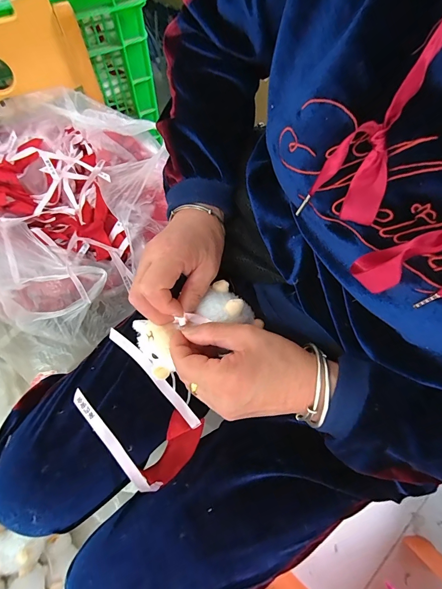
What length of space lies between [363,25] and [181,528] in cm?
37.5

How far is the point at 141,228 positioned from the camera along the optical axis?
49.1cm

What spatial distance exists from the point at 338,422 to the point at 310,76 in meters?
0.26

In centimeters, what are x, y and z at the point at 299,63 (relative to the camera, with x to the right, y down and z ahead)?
(5.6, -16.6, 22.6)

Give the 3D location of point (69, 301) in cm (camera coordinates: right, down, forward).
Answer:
(-25.1, 1.1, 52.6)

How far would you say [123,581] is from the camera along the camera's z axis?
0.840 ft

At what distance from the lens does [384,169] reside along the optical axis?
0.19 m

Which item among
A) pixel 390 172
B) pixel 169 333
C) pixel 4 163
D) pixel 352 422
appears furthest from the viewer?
pixel 4 163

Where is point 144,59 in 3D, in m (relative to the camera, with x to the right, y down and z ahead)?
(-0.148, -0.454, 0.601)

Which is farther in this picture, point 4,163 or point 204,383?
point 4,163

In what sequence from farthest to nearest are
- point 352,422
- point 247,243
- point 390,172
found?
point 247,243 > point 352,422 > point 390,172

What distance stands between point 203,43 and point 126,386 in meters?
0.36

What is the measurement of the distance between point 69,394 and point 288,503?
227 millimetres

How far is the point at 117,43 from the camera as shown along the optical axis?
562mm

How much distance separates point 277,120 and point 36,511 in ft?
1.25

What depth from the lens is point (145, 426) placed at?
333 millimetres

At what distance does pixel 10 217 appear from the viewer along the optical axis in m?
0.53

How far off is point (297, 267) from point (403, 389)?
0.421 ft

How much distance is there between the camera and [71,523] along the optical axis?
30.0 centimetres

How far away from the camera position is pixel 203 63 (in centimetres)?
32.6

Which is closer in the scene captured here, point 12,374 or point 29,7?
point 29,7

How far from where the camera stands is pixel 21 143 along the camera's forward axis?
542 millimetres

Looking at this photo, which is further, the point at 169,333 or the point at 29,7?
the point at 29,7
